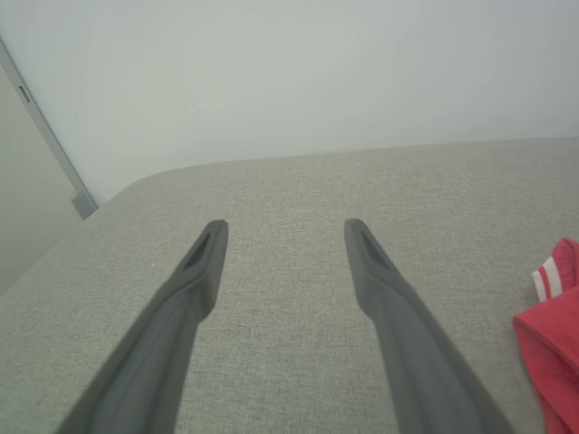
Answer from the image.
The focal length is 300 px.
- depth at point (488, 111): 546 mm.
- point (415, 78) range from camera: 534 mm.
- point (374, 291) depth: 79 mm.
- estimated 3D distance, point (549, 365) to point (340, 257): 147 mm.
- point (101, 185) to point (415, 78) dist: 846 mm.
